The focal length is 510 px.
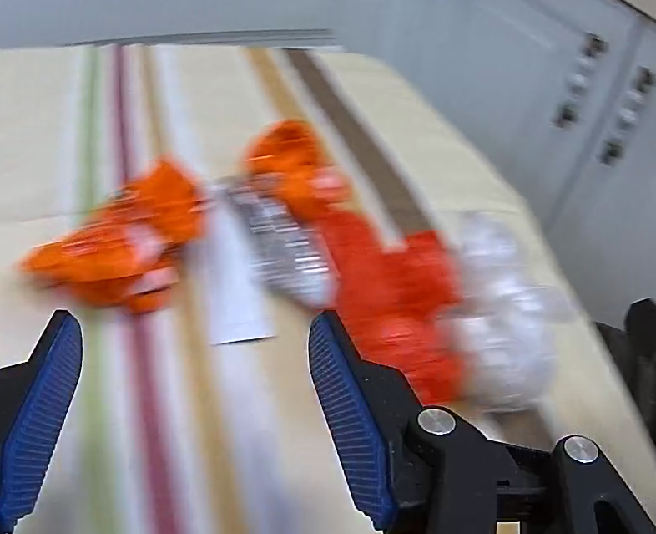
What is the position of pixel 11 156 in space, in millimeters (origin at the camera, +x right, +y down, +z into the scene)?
(-178, -60, 247)

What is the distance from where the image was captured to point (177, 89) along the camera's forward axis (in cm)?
33.1

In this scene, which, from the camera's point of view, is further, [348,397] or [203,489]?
[203,489]

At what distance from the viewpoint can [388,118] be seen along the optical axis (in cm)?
36.5

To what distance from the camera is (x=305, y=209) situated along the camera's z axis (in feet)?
0.79

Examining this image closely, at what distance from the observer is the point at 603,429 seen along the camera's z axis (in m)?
0.22

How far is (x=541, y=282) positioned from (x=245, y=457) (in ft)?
0.62

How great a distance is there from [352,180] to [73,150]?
0.16 metres

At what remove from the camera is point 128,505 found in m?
0.15

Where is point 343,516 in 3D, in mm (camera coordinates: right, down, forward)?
(10, 88, 168)

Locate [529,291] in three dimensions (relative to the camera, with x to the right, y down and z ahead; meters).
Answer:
(0.089, 0.013, 0.214)

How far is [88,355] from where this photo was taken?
0.18 meters

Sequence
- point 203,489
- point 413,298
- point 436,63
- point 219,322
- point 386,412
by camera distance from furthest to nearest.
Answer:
point 436,63 > point 219,322 > point 413,298 > point 203,489 > point 386,412

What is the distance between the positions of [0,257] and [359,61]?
0.34m

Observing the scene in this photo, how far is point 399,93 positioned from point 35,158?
0.28m

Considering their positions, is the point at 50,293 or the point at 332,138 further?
the point at 332,138

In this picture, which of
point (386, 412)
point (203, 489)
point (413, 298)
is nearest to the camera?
point (386, 412)

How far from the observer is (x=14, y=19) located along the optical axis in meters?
0.48

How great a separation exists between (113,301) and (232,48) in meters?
0.28

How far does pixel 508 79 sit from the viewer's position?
0.62 metres

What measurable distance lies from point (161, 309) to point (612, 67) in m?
0.53

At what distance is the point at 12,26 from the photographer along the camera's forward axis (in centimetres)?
48.6

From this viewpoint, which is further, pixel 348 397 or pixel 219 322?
pixel 219 322
